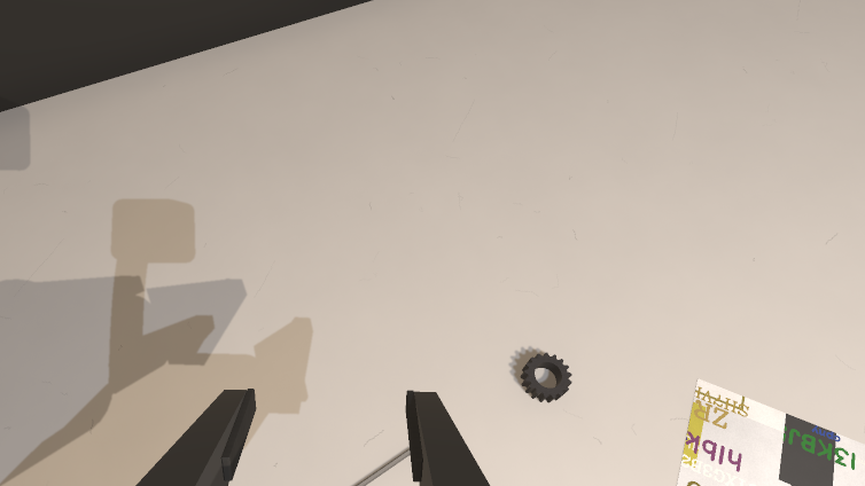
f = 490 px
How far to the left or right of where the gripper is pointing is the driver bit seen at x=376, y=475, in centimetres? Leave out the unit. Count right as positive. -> 1.5
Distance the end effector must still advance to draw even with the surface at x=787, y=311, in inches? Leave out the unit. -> 6.1
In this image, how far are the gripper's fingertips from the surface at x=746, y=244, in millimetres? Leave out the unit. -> 332
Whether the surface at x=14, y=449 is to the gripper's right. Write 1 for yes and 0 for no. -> 0
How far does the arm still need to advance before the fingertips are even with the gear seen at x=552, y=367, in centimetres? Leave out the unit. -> 12.9
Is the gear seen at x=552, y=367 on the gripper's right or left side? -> right
